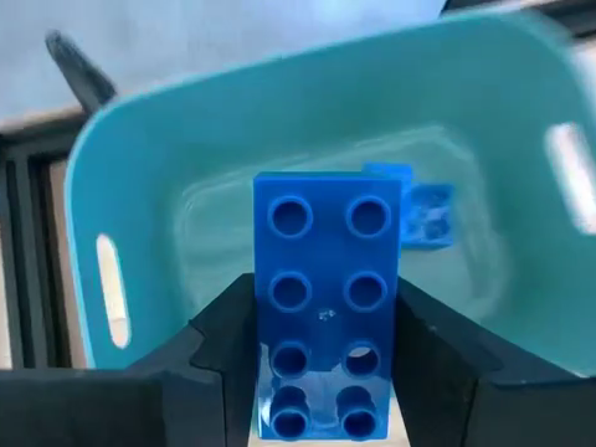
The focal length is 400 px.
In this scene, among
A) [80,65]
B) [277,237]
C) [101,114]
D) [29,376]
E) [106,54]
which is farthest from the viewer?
[106,54]

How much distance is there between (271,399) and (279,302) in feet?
0.076

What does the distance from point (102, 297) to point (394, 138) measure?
0.588ft

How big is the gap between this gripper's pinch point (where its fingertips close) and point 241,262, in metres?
0.131

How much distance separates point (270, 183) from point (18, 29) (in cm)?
30.4

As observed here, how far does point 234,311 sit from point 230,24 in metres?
0.249

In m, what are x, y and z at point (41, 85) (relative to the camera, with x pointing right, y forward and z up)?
(-0.175, 0.267, 0.094)

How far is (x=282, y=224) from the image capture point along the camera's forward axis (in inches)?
3.27

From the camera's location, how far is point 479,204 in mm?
233

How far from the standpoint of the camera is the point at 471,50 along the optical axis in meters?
0.179

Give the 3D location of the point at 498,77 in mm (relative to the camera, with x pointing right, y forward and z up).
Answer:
(91, 185, 66)

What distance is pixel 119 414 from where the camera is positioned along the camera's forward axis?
35 millimetres

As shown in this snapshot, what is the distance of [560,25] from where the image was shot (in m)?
0.245

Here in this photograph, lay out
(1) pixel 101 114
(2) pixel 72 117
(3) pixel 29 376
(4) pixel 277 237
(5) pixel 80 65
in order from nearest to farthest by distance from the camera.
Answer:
(3) pixel 29 376 < (4) pixel 277 237 < (1) pixel 101 114 < (5) pixel 80 65 < (2) pixel 72 117

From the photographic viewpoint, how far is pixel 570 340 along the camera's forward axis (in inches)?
6.61

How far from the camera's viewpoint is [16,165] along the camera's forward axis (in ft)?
0.783

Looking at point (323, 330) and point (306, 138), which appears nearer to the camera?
point (323, 330)

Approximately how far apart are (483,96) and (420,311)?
154 millimetres

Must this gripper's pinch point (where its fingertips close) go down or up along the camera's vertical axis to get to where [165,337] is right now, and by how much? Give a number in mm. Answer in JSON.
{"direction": "down", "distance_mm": 38}

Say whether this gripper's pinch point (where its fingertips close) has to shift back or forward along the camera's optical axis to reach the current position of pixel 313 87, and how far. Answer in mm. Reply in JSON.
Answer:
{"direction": "forward", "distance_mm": 80}

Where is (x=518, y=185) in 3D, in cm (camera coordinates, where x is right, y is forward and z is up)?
(11.1, 20.6, 1.9)

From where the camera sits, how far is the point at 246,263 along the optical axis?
0.234 m

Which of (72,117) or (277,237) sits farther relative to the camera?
(72,117)

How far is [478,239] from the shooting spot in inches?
9.11

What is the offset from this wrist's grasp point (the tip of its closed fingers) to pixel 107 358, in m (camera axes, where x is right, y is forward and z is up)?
(-0.083, 0.048, -0.034)

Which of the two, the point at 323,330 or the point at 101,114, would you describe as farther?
the point at 101,114

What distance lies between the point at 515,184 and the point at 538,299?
5.8 cm
